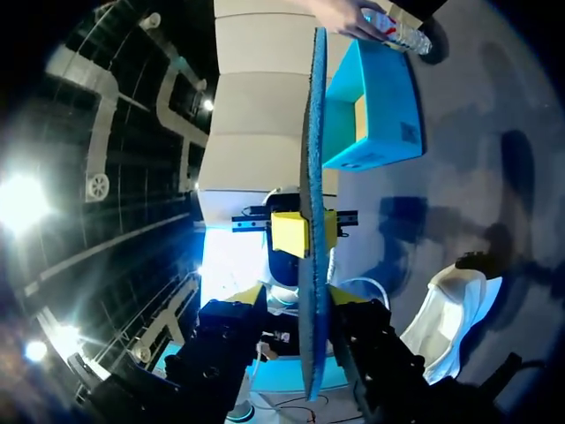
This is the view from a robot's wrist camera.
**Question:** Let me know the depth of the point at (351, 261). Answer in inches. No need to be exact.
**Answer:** Approximately 27 in.

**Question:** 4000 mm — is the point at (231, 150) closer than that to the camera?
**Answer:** Yes.

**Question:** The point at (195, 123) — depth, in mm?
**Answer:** Maybe 4590 mm.

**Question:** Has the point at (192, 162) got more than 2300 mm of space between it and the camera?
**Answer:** Yes.

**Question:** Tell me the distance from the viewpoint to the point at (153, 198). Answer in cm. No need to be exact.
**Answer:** Depth: 368 cm.

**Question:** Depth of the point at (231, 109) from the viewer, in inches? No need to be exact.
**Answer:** Roughly 70 in.

